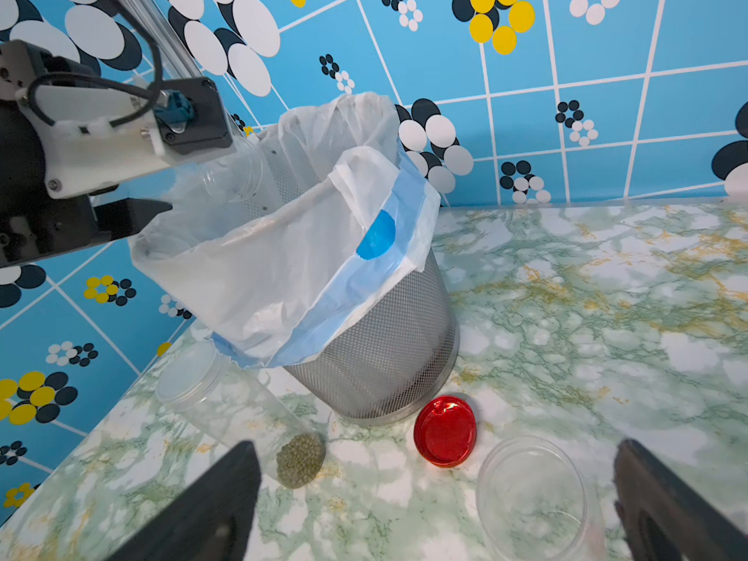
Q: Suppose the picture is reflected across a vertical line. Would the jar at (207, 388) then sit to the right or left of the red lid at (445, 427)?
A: Right.
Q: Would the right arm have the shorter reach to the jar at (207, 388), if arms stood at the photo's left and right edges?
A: No.
